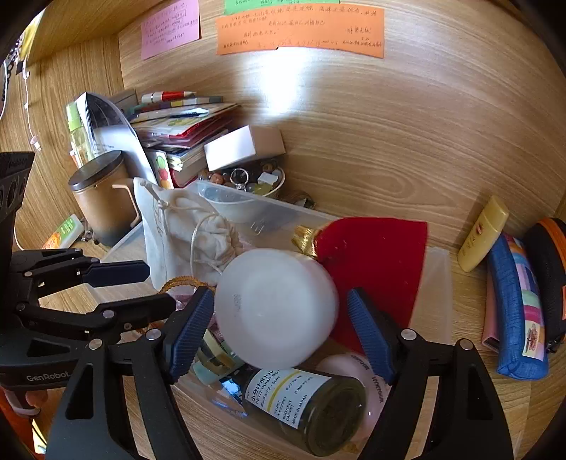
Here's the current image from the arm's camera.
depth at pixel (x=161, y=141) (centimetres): 20.7
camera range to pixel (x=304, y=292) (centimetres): 9.5
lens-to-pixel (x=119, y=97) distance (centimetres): 25.2
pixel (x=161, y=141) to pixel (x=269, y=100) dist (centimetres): 14.2
